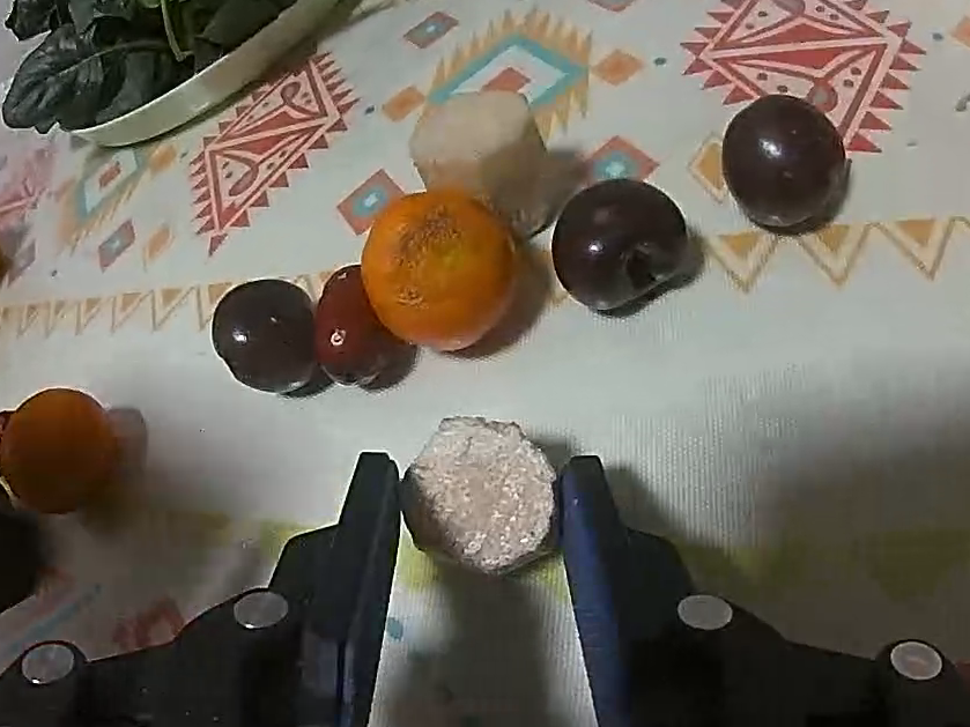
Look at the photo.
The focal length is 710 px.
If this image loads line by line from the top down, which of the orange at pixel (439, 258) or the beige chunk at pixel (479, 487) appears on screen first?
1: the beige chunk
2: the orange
2
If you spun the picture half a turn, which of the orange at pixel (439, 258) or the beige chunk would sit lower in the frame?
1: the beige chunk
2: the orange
2
